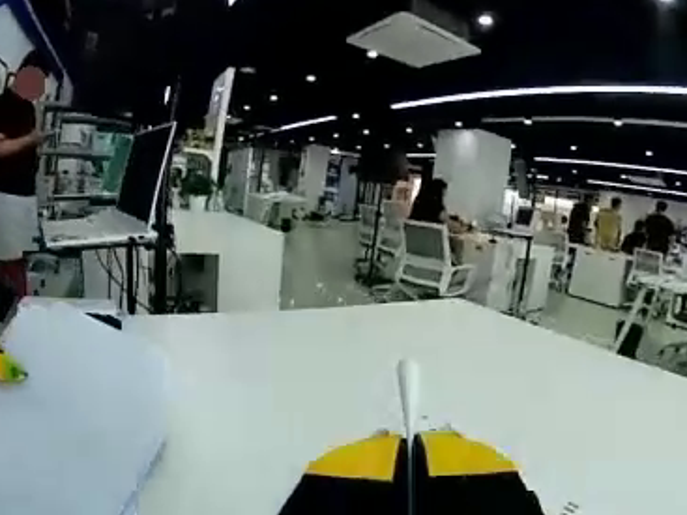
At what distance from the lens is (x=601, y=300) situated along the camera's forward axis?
4493mm

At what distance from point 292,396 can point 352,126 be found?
5.015 metres

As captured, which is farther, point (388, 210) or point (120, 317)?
point (388, 210)

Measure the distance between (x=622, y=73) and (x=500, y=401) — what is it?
4120 mm

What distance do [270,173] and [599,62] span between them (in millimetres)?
4301

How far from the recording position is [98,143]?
4.164 m

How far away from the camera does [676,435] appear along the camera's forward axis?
1.273 feet

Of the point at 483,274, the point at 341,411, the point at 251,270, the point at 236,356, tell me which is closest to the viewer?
the point at 341,411

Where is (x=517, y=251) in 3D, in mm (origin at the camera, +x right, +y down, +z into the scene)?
(1692, -55, 3582)

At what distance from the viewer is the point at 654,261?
3653 millimetres

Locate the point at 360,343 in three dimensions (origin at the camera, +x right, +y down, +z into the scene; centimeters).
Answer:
(3.0, 16.5, 74.3)

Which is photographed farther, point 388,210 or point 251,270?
point 388,210

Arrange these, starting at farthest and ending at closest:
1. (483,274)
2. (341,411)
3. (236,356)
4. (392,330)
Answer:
(483,274)
(392,330)
(236,356)
(341,411)

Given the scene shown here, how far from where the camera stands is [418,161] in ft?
17.523

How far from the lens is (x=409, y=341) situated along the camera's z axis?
2.558 ft

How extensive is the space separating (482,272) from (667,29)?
2.820m

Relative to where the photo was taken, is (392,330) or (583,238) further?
(583,238)

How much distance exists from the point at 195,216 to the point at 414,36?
7.730ft

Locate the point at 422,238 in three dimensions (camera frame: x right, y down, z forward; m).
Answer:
(0.629, -0.151, 3.115)

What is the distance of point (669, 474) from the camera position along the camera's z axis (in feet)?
1.005

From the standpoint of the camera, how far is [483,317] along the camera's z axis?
3.316 feet

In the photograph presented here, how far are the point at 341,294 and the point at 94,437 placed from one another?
3682 mm

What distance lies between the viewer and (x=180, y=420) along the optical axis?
421 mm
